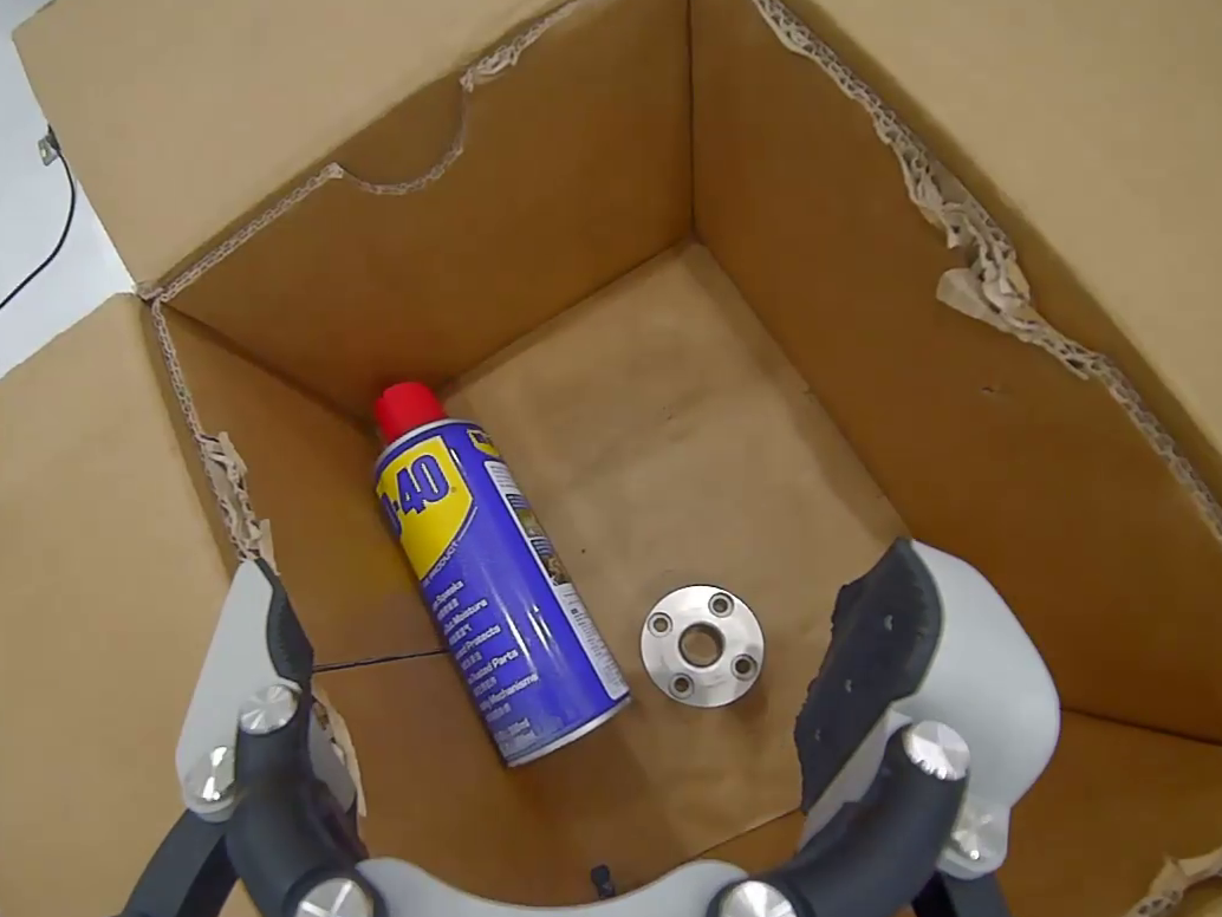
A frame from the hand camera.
* **camera-to-box @ column 899, row 167 distance:** 15.1 cm
* **camera-to-blue spray can @ column 494, row 597 distance:** 24.5 cm
* **the blue spray can @ column 494, row 597 longest visible dimension:** 19.5 cm
